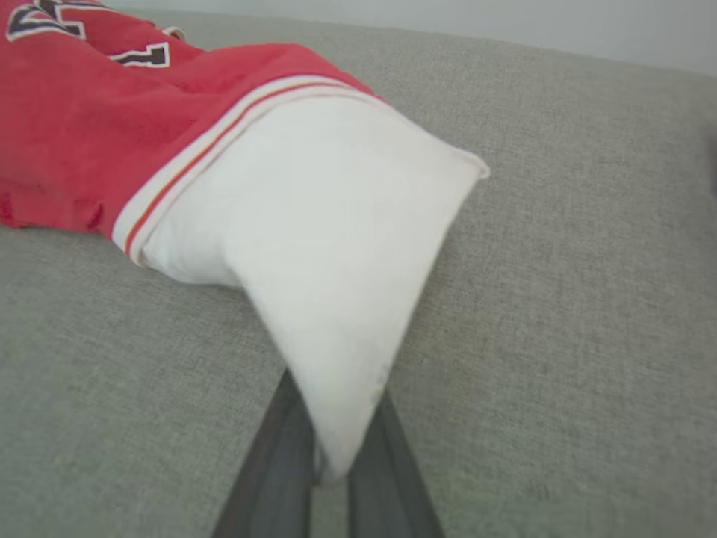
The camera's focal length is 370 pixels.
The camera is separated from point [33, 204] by 0.152 m.
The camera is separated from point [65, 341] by 0.140 m.
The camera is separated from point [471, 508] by 0.111 m.
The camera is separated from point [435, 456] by 0.117 m.
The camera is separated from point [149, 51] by 0.159 m.
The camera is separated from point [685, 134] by 0.202 m.
